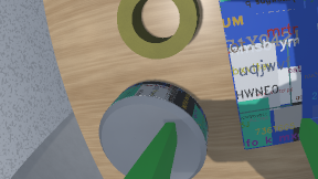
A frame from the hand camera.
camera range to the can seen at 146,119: 0.157m
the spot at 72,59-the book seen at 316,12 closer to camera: the book seen at 316,12
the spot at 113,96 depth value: 0.198m
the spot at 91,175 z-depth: 1.251m
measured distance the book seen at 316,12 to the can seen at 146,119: 0.137m
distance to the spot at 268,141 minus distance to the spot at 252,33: 0.028m
